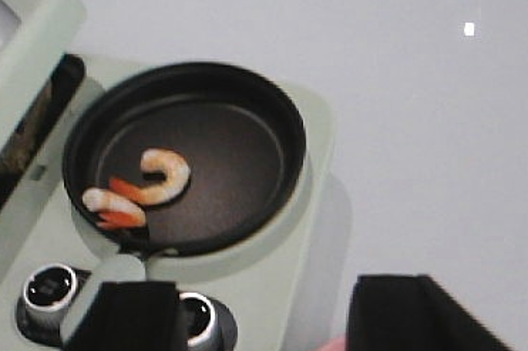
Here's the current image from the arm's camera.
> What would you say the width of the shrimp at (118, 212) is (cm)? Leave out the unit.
3.3
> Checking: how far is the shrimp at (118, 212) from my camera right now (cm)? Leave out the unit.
44.0
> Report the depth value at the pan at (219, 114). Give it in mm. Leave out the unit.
521
